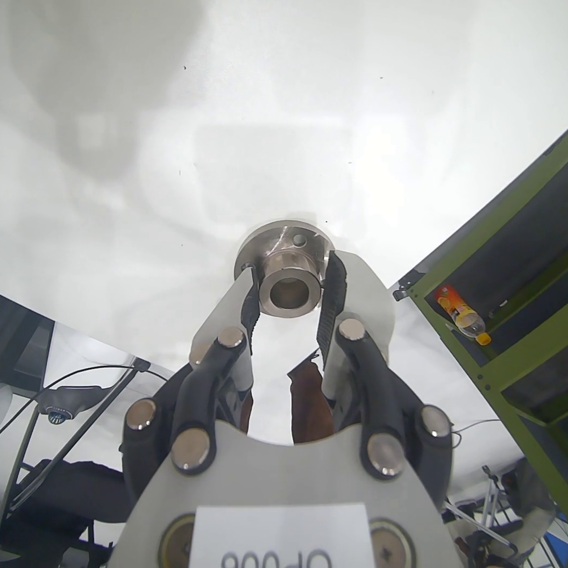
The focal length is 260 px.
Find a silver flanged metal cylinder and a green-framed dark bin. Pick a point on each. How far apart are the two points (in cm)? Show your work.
Silver flanged metal cylinder: pixel (288, 253), depth ≈ 12.4 cm
Green-framed dark bin: pixel (548, 263), depth ≈ 74.3 cm
Difference in the image plane ≈ 79.6 cm
Depth difference = 74.3 - 12.4 = 61.9 cm
Distance = √(difference in the image plane² + depth difference²) = √(79.6² + 61.9²) = 100.8 cm
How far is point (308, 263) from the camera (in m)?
0.121
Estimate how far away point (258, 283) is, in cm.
11.9
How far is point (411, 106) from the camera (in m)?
0.104
